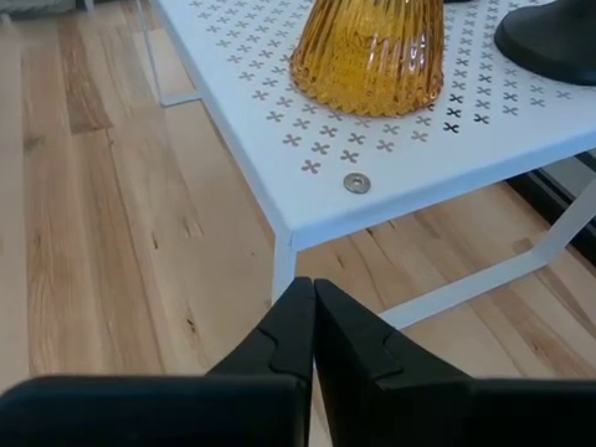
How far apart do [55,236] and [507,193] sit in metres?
0.38

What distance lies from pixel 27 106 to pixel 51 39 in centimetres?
14.1

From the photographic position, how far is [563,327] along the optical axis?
288 millimetres

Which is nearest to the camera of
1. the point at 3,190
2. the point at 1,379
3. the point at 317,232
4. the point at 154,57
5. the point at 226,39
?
the point at 317,232

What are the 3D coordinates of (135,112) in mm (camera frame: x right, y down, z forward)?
(-165, -113, 404)

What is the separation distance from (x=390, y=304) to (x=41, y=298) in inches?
9.52

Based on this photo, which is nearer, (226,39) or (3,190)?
(226,39)

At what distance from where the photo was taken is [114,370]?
0.798 ft

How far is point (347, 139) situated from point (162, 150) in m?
0.26

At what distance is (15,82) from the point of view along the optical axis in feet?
1.39

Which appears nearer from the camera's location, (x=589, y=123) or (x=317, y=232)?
(x=317, y=232)

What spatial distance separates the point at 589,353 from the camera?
0.28 metres

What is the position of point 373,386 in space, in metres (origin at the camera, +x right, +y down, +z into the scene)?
(0.011, 0.024, 0.060)

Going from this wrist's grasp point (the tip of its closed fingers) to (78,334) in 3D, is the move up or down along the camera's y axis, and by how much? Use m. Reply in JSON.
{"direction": "down", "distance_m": 0.053}

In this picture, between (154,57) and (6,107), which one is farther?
(154,57)

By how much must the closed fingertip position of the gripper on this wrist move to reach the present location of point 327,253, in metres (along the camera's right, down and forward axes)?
(0.017, 0.004, 0.202)

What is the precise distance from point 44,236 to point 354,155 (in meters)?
0.27

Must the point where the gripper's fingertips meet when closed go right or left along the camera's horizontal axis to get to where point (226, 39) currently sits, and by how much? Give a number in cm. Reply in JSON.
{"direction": "left", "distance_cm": 4.0}

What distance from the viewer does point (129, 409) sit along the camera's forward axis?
1.40 inches

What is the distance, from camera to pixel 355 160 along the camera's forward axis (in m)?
0.15

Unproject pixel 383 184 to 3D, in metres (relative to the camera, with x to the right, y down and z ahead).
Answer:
(0.030, -0.014, 0.144)

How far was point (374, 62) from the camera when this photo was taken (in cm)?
15.9

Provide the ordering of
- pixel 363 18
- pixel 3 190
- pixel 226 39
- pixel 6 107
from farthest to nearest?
pixel 6 107 > pixel 3 190 > pixel 226 39 > pixel 363 18

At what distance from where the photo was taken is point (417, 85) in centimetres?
16.6

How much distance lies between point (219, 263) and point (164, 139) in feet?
0.50

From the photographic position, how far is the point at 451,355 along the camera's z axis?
0.27 meters

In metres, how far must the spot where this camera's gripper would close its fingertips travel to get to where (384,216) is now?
0.05
